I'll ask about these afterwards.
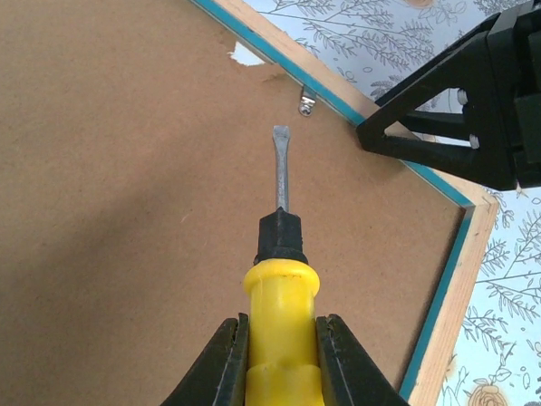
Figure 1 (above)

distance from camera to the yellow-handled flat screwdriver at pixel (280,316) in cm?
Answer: It's 8.7 cm away.
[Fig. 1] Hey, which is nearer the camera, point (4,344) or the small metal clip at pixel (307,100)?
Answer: Point (4,344).
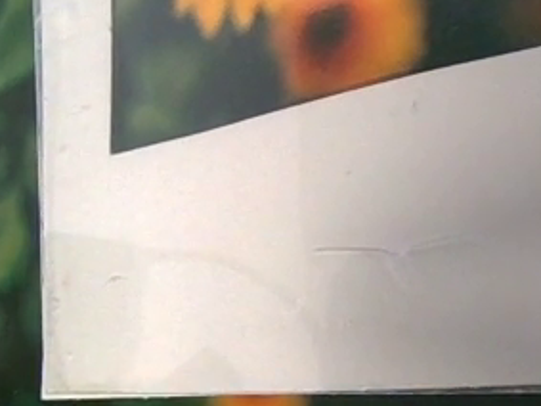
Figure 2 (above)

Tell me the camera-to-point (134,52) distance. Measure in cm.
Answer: Roughly 18.6 cm from the viewpoint.
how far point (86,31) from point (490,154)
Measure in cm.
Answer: Somewhere around 10.7 cm.
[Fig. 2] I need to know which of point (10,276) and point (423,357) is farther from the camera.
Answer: My answer is point (10,276).
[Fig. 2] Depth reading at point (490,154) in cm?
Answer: Roughly 12.4 cm.
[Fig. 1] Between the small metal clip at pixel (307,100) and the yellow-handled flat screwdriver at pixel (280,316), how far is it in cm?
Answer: I get 16.3 cm.
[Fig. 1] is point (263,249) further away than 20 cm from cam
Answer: no
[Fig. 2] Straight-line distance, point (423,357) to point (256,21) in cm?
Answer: Straight line: 7.1 cm.
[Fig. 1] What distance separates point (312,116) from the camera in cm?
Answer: 22.5 cm, roughly.
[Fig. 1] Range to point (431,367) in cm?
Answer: I'd say 19.7 cm.
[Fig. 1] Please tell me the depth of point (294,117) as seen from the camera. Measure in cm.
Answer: About 22.1 cm.
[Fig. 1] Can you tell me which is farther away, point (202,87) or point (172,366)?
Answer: That would be point (202,87).
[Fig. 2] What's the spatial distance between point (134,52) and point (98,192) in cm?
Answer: That's roughly 3.1 cm.
